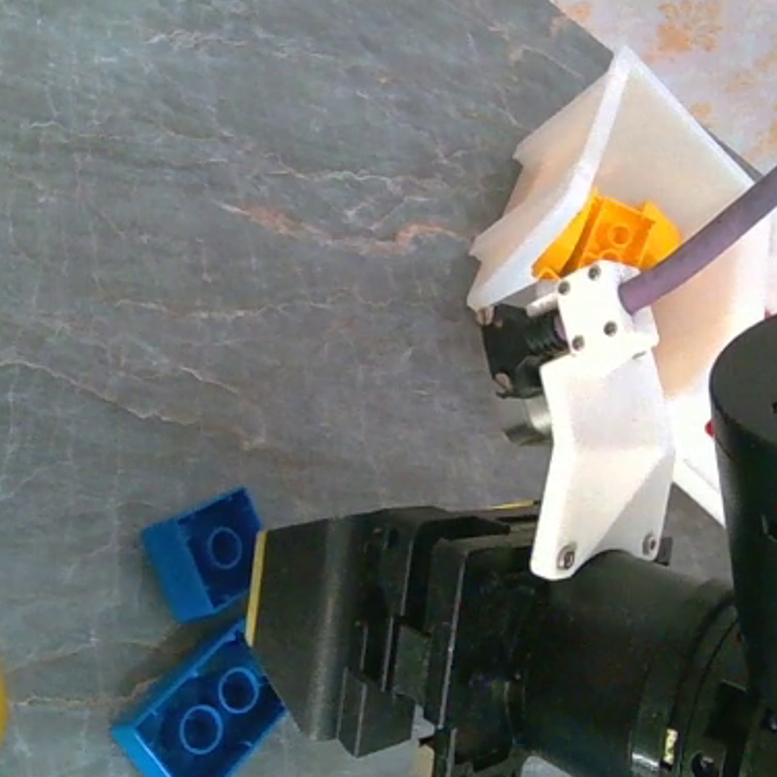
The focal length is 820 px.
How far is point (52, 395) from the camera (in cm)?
27.0
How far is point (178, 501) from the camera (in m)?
0.281
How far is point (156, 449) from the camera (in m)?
0.284
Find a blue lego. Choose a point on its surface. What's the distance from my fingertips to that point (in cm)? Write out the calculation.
Where the fingertips would meet: at (392, 670), depth ≈ 9.4 cm
Blue lego: at (207, 718), depth ≈ 24.2 cm
Forward = object depth − fingertip depth = 24.2 − 9.4 = 14.8 cm
Right of the fingertips ≈ -5.3 cm
Down from the fingertips ≈ 6.9 cm
Total distance = √(forward² + right² + down²) = √(14.8² + (-5.3)² + 6.9²) = 17.2 cm
